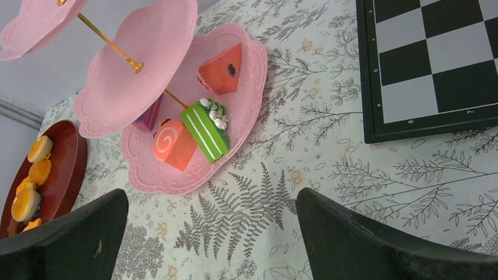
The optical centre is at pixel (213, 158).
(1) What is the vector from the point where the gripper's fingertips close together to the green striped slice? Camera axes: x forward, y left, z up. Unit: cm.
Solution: (20.4, 2.1, 6.7)
